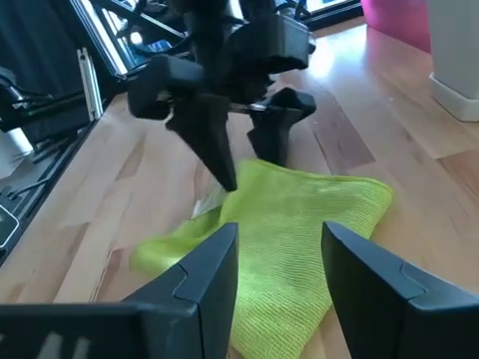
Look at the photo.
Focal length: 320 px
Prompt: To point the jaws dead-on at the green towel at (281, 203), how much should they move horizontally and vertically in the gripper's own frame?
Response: It's 1.4 cm to the right and 6.2 cm down.

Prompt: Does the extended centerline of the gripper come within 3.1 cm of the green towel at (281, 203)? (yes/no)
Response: No

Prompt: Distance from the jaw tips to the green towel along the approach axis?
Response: Still 16.3 cm.

